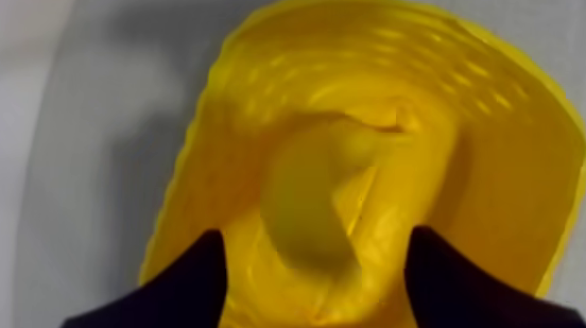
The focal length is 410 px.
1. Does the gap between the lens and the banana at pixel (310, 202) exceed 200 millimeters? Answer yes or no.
Yes
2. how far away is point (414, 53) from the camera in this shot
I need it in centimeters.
Close to 22.5 centimeters.
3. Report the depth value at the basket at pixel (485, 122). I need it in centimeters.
The basket at pixel (485, 122) sits about 23.5 centimeters away.
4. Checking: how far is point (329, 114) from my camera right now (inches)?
Close to 10.7 inches.
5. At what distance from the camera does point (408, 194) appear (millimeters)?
Estimated at 272 millimeters.
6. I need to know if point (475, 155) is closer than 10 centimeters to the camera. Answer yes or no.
No
